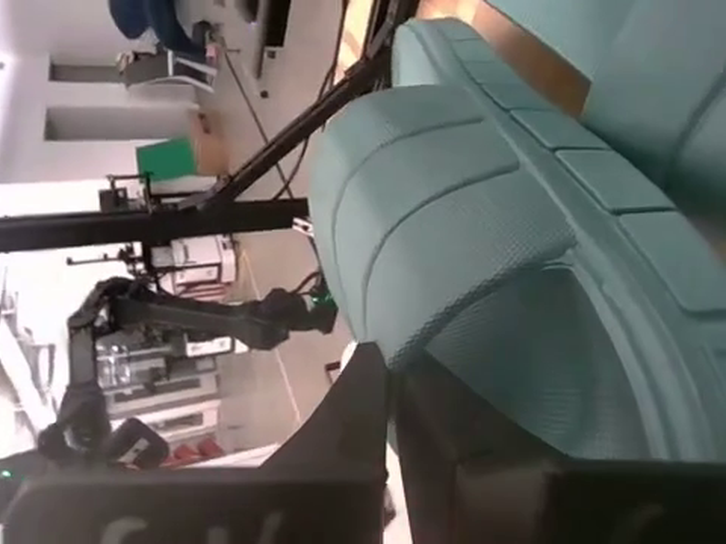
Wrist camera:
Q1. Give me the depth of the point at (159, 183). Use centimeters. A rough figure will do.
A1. Approximately 584 centimeters.

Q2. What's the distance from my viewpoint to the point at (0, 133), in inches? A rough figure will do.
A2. 202 inches from the camera.

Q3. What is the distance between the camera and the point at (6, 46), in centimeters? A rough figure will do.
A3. I'd say 491 centimeters.

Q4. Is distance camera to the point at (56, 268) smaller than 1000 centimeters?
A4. Yes.

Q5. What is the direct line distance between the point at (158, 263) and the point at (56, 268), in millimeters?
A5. Best guess: 1248 millimeters.

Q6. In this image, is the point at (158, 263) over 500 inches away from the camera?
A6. No.

